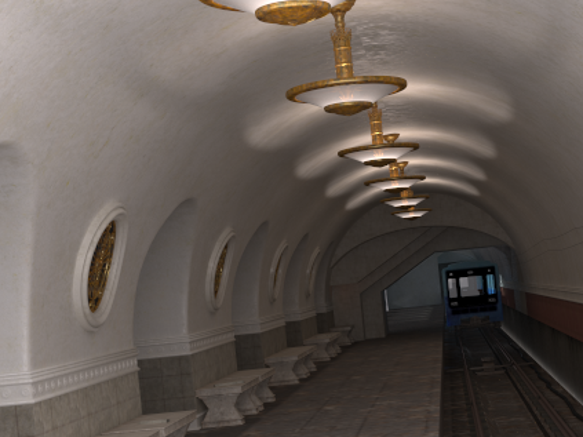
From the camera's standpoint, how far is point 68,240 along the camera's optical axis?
10.6m

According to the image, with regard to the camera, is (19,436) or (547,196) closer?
(19,436)

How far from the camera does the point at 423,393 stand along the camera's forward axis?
57.0 ft

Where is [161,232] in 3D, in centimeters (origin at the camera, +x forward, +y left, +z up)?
(1541, 161, -18)

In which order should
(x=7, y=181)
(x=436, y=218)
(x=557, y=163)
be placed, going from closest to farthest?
(x=7, y=181) < (x=557, y=163) < (x=436, y=218)

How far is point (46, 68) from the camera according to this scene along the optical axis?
823cm

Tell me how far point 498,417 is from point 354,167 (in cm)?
550

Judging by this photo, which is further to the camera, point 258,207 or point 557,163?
point 258,207

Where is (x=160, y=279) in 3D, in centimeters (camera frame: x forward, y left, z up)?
(1581, 167, -78)

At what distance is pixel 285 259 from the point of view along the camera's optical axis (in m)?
24.7

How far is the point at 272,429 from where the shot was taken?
48.7ft

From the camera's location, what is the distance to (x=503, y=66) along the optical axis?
39.6 feet

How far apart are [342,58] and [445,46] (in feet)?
7.19

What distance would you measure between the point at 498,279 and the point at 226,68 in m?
36.2

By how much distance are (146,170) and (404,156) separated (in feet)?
39.6

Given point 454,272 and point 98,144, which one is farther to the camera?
point 454,272

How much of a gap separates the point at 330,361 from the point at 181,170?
47.7 ft

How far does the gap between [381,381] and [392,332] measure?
60.7ft

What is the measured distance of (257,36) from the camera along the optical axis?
1074 cm

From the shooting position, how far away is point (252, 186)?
17.4 metres

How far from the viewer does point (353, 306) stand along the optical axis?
3577 cm

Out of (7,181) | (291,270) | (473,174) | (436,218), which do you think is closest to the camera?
(7,181)

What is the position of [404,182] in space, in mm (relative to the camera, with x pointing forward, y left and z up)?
(19455, -1804, 569)
